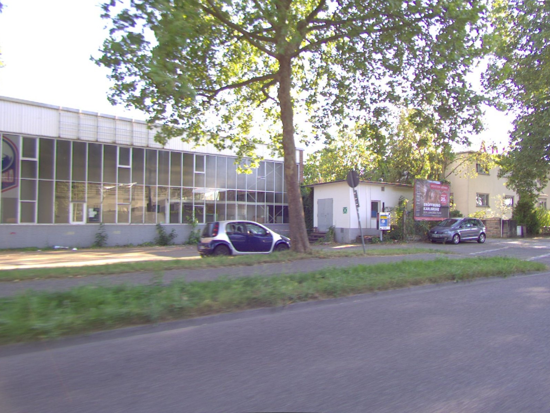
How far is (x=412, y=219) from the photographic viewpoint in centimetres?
2183

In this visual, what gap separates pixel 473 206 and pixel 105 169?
29774 mm

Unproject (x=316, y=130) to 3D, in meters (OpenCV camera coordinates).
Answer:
(1.90, -3.35, 15.54)

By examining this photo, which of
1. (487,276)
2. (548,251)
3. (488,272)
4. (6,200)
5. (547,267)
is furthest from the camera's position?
(6,200)

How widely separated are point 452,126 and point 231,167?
57.9ft

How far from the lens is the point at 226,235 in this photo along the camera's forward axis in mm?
12237

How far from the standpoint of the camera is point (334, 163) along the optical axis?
4388 cm

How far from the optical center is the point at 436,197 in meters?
22.9

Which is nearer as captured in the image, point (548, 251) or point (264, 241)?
point (264, 241)

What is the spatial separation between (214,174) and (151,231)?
5933 mm

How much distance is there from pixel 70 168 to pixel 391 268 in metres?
20.6

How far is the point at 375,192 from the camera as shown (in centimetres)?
2270

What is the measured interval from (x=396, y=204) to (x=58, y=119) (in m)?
21.4

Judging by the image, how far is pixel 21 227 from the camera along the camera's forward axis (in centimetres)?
1981

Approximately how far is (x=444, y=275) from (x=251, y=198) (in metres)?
21.9

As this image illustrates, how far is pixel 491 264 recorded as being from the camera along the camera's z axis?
9025 millimetres

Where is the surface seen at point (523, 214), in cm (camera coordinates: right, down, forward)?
(2172, 72, 2898)

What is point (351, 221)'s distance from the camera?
2168 centimetres

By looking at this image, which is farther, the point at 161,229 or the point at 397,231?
the point at 161,229

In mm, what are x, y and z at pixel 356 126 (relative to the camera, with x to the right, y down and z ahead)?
(3164, -2944, 12983)

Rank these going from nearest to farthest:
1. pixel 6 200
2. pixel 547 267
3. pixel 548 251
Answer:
pixel 547 267
pixel 548 251
pixel 6 200

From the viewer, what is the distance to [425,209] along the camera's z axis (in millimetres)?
22309

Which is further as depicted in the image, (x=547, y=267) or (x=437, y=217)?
(x=437, y=217)
